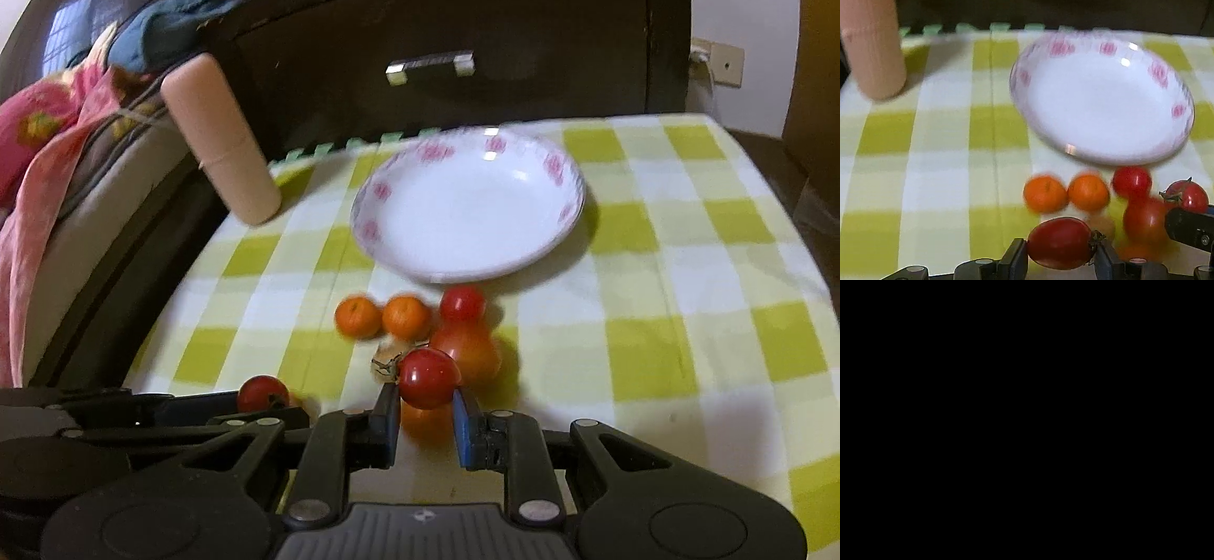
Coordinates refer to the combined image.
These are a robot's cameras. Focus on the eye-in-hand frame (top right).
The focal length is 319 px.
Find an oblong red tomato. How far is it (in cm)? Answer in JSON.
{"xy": [1059, 243], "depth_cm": 14.3}
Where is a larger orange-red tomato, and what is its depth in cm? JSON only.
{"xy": [1145, 221], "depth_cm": 21.8}
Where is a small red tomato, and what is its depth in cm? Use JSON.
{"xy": [1131, 181], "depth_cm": 24.3}
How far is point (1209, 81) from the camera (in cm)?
36.8
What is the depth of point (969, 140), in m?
0.275
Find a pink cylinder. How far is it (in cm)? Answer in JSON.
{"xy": [862, 7], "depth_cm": 19.4}
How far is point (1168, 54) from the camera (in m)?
0.385
